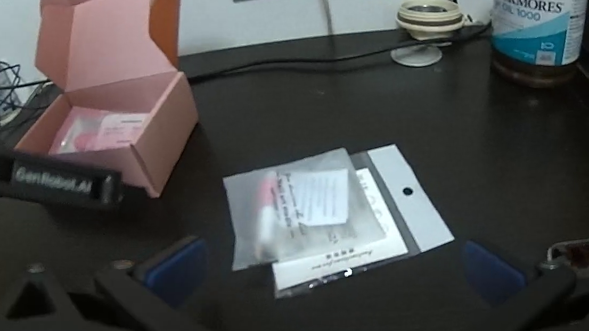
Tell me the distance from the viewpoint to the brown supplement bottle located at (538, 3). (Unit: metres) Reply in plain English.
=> The distance between the lens and the brown supplement bottle located at (538, 3) is 0.304 metres.
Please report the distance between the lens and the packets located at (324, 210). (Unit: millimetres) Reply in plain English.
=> The distance from the camera to the packets located at (324, 210) is 267 millimetres.
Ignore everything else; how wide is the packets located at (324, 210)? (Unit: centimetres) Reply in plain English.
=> For the packets located at (324, 210), the width is 9.5 centimetres.
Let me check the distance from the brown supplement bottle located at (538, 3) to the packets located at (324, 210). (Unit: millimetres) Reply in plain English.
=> Between the brown supplement bottle located at (538, 3) and the packets located at (324, 210), the distance is 260 millimetres.
